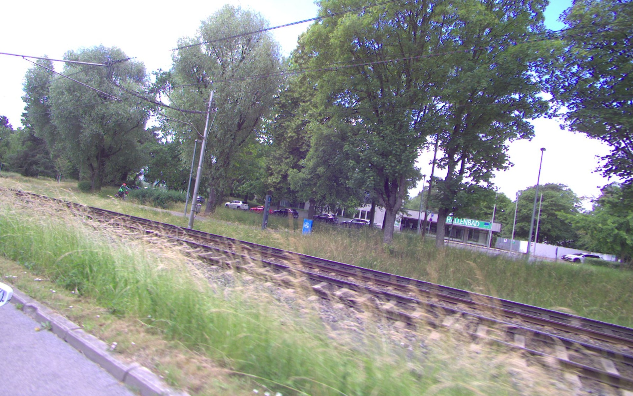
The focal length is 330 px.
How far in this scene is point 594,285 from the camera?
1293 cm

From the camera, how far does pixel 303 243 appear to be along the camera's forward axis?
59.4ft

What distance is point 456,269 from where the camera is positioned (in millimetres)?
15134

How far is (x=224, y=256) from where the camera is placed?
1087 cm

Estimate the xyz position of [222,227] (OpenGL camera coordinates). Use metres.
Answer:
(-6.47, -1.37, -22.04)

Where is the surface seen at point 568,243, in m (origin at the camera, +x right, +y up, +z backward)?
(49.28, -6.94, -63.99)

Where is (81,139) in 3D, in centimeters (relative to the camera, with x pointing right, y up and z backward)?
(-2630, 722, -3624)

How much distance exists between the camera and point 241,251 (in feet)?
41.2

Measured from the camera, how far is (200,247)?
11.9 metres

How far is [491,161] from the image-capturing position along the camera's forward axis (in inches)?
654

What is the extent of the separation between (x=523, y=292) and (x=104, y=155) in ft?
153

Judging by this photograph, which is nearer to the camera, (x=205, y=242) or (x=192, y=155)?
(x=205, y=242)

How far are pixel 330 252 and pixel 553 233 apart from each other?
186ft

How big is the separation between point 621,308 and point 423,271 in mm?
7024

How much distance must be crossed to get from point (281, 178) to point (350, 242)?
7856 millimetres

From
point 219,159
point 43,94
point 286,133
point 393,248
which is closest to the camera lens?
point 393,248

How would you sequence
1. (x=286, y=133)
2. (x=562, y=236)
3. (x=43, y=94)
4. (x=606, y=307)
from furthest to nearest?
(x=562, y=236)
(x=43, y=94)
(x=286, y=133)
(x=606, y=307)

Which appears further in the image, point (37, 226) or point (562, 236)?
point (562, 236)

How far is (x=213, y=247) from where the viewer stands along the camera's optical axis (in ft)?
37.6

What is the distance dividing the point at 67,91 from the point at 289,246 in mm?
32864

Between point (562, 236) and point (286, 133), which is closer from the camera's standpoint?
point (286, 133)

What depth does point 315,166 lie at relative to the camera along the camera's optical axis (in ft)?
68.3

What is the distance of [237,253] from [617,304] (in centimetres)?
1403
